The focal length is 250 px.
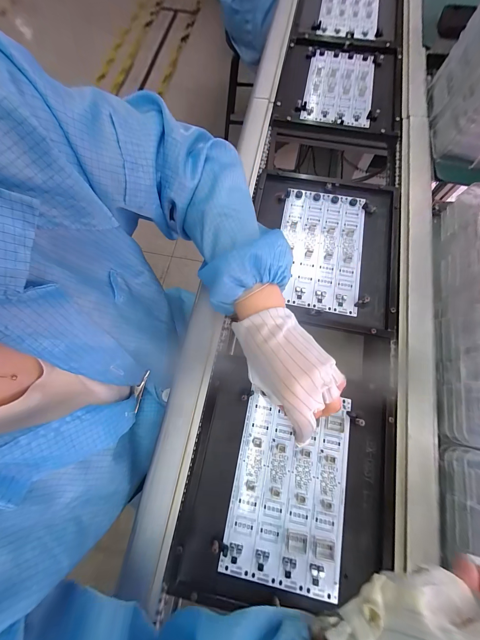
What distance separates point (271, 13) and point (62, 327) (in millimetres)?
1425

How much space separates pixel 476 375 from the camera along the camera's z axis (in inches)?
11.20

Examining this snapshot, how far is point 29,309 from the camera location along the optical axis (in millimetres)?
181

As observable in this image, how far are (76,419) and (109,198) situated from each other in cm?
19.4

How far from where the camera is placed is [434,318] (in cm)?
34.7

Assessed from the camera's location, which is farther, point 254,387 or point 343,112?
point 343,112

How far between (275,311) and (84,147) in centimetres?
21.0

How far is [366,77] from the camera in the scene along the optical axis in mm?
513

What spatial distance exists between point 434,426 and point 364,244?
0.272m

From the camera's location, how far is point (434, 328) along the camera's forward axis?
342 mm

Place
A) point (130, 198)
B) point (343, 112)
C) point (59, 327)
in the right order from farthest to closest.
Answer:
1. point (343, 112)
2. point (130, 198)
3. point (59, 327)

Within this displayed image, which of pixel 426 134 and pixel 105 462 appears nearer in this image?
pixel 105 462

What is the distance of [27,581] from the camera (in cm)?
17.9

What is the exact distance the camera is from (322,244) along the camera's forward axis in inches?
15.48

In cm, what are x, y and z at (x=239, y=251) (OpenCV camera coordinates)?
(-0.1, -6.4, 23.0)

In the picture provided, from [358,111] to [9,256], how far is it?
62.7 cm

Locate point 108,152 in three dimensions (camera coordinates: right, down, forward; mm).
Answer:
(-110, -140, 206)

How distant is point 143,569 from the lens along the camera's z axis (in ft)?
0.918

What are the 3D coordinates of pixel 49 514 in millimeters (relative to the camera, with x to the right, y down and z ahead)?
(-163, 167, 211)

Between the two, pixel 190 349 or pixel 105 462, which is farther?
pixel 190 349

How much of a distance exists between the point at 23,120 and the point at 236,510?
1.285ft

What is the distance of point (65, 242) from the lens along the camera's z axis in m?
0.205

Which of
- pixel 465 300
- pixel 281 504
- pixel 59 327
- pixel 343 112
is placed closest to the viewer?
pixel 59 327
